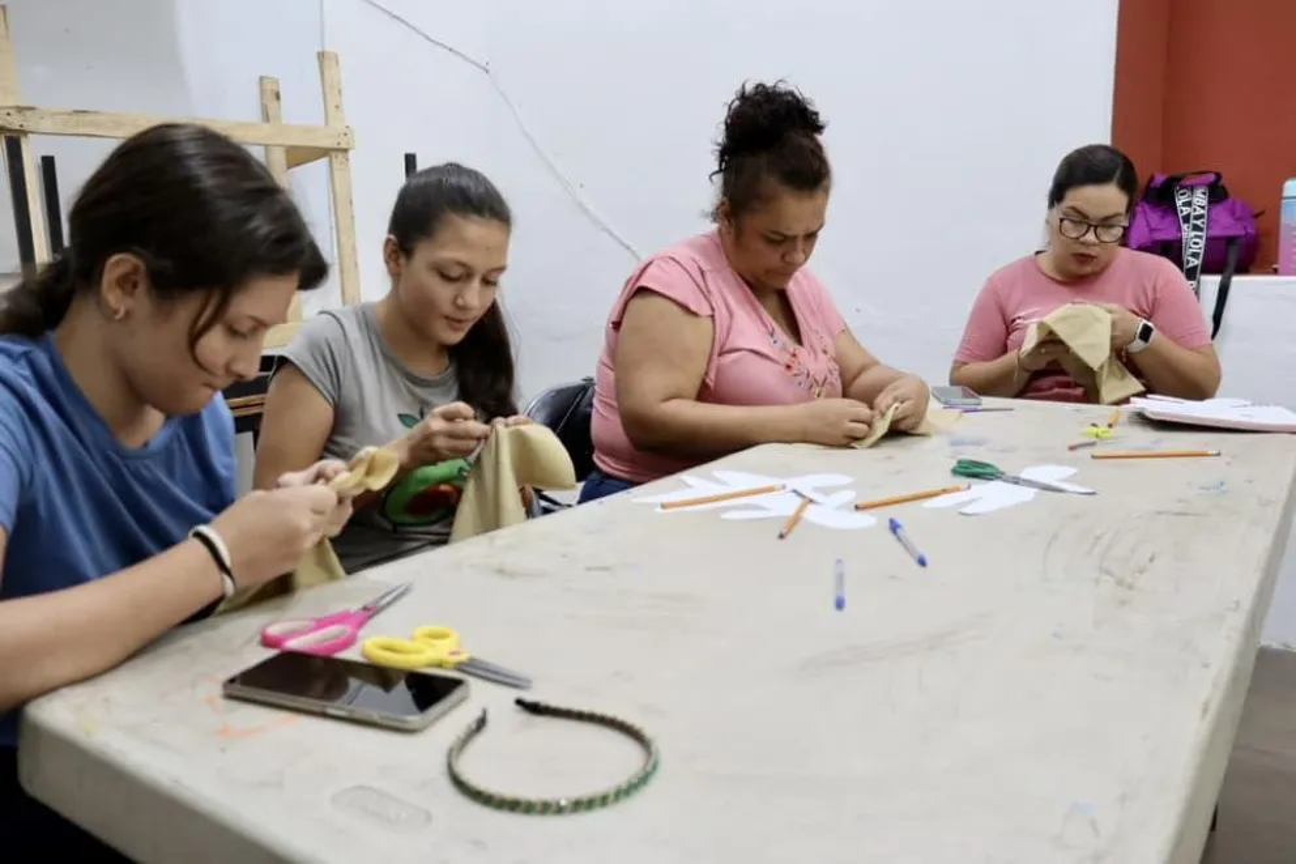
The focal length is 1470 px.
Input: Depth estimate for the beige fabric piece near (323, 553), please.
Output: 121 centimeters
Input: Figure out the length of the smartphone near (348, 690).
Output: 15 centimeters
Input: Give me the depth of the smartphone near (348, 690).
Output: 96 centimeters
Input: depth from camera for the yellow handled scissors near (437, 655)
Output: 101 centimeters
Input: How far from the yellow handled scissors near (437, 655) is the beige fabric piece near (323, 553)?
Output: 24 centimeters
